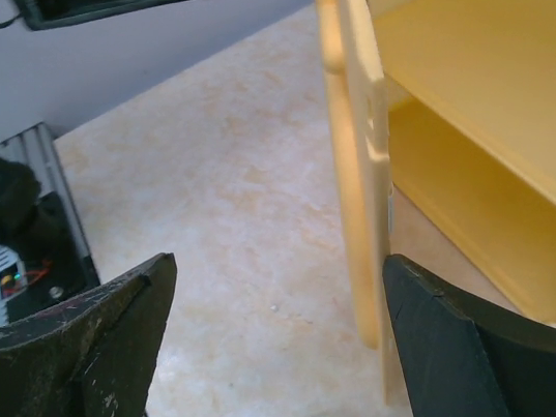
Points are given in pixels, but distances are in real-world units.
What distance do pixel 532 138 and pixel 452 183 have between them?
7.09 inches

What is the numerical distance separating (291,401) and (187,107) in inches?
19.83

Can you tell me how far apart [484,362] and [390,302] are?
0.062 meters

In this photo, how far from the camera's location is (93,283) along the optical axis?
1.705 ft

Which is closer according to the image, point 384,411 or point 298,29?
point 384,411

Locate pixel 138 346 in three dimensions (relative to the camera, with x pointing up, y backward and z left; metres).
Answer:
(-0.037, -0.110, 0.038)

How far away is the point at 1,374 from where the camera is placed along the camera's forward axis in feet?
0.185

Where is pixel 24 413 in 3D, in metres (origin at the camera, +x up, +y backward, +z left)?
(-0.031, -0.062, 0.038)

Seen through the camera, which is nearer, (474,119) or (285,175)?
(474,119)

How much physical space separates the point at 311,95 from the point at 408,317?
0.566m

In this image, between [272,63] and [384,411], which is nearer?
[384,411]

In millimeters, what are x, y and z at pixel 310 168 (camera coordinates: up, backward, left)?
(55, -555, -44)

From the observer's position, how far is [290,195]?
535mm

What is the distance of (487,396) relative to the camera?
7.6 cm

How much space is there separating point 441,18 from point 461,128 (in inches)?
6.33

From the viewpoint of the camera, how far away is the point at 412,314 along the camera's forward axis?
0.382ft

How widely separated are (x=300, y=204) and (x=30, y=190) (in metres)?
0.327

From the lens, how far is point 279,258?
1.584ft

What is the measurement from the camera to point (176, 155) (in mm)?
630

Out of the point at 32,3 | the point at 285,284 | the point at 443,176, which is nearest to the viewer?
the point at 32,3

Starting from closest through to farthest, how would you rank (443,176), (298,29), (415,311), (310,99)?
(415,311) → (443,176) → (310,99) → (298,29)

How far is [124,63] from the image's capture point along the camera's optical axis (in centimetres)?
76.8

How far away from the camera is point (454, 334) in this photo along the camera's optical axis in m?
0.090
